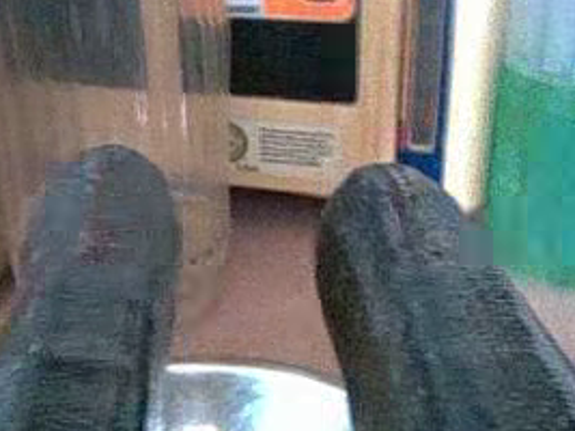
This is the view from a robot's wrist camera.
Could you figure out which of pixel x=110, y=296 and pixel x=192, y=369 is farther away? Answer: Pixel x=192, y=369, I'd say.
From where this photo was taken, how far away is pixel x=365, y=106? Answer: That's 32.9 centimetres.
depth of pixel x=524, y=380 Answer: Somewhere near 6.7 centimetres.
Between pixel x=457, y=169 and pixel x=524, y=380, how far is it? Answer: approx 27.3 centimetres
